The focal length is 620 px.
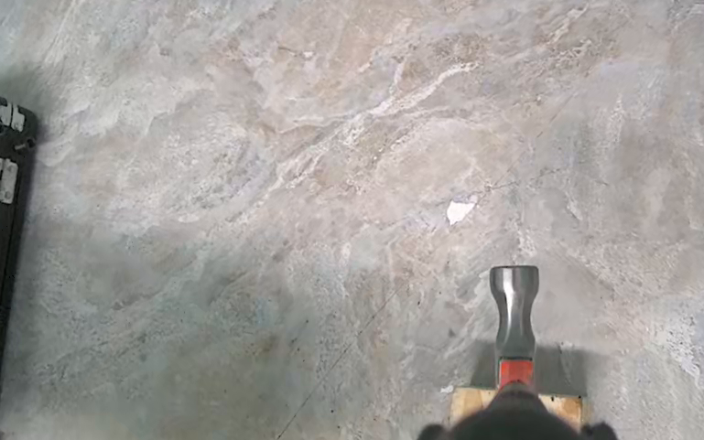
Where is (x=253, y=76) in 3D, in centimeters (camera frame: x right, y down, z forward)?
(-7.9, -11.7, 55.3)

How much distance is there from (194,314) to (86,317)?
9.1 centimetres

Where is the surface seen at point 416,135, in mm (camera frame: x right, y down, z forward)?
(53, -62, 480)

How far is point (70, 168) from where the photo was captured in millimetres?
599

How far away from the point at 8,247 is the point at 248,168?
0.651 ft

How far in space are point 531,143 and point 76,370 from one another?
0.374 m

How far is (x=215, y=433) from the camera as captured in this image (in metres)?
0.488

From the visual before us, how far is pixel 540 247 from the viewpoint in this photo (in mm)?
423

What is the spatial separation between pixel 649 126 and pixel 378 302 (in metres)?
0.229

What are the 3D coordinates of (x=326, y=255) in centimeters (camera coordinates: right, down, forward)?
(-1.3, 2.2, 48.7)

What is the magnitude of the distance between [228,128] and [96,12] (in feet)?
0.658

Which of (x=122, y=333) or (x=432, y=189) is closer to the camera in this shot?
(x=432, y=189)

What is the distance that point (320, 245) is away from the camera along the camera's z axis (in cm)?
49.0

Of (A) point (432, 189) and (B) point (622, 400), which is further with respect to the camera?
(A) point (432, 189)

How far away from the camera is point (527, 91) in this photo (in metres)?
0.452

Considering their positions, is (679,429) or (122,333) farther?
(122,333)

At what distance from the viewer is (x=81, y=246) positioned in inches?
22.58

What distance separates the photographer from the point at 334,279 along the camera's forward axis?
48.0cm

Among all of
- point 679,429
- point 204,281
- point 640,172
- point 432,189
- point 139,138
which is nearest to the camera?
point 679,429

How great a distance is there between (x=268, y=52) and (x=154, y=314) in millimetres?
211

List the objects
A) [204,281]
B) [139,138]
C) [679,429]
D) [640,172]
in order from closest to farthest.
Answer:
1. [679,429]
2. [640,172]
3. [204,281]
4. [139,138]

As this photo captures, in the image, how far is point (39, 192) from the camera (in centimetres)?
60.5

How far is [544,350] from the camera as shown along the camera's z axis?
40.9 cm
